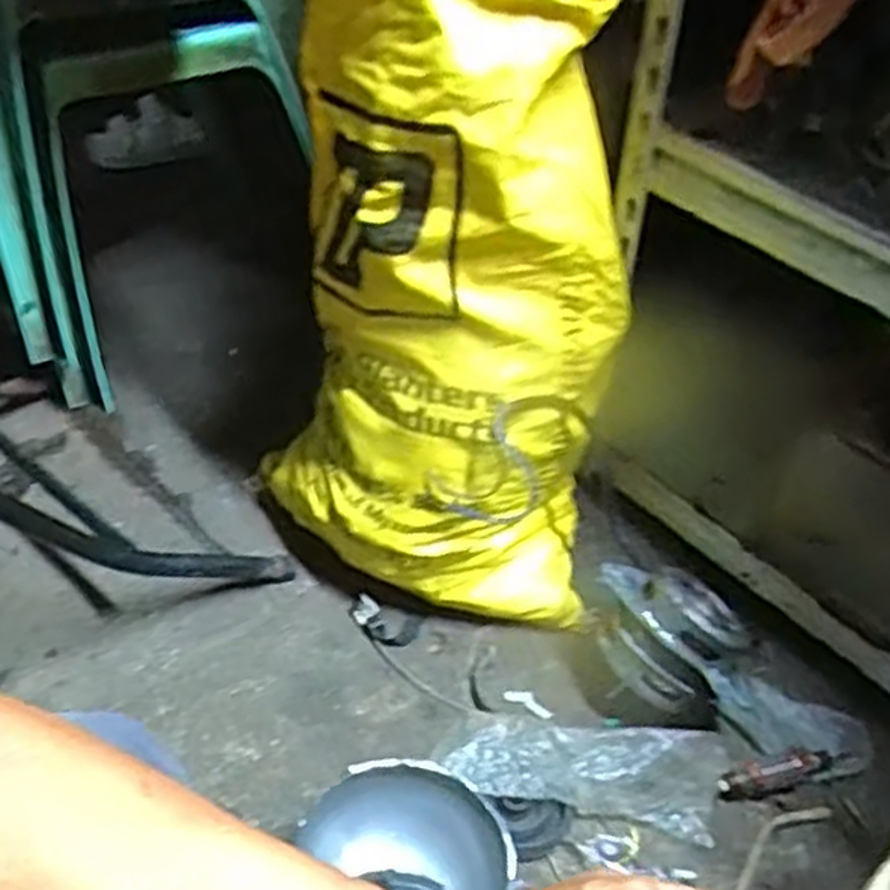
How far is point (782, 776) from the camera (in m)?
0.882
